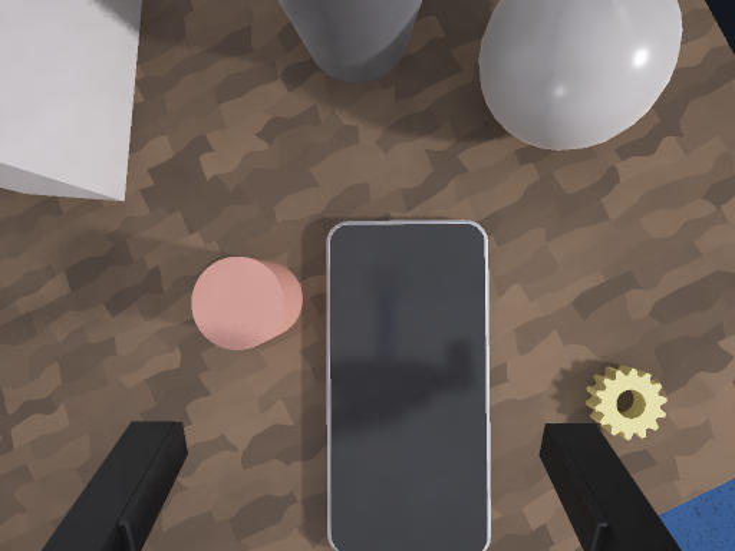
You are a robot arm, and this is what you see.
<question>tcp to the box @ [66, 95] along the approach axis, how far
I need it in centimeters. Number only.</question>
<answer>9.7</answer>
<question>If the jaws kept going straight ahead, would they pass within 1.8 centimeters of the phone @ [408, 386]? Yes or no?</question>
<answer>no</answer>
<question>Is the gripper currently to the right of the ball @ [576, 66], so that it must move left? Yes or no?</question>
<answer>no</answer>
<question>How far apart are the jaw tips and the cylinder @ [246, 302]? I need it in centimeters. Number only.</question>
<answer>8.2</answer>
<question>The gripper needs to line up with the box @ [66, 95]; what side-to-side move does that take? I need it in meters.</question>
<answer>0.119 to the left</answer>
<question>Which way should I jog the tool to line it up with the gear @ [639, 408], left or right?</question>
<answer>right</answer>
